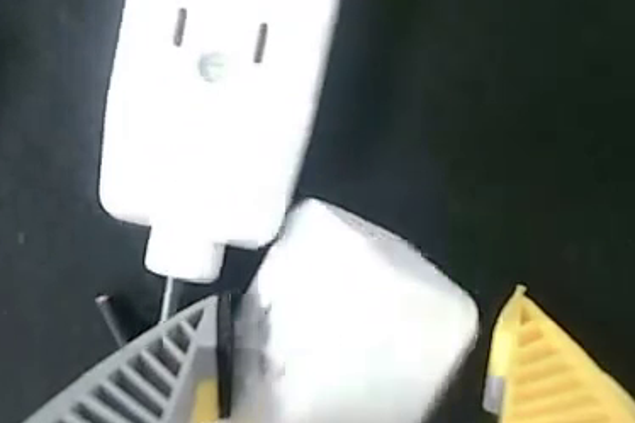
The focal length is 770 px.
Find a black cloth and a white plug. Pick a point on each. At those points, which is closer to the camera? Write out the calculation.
Black cloth: pixel (578, 85), depth ≈ 11.8 cm
White plug: pixel (230, 12), depth ≈ 9.8 cm
Depths: 9.8 < 11.8
Closer: white plug
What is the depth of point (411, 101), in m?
0.120
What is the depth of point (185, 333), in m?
0.110
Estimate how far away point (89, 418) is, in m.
0.098
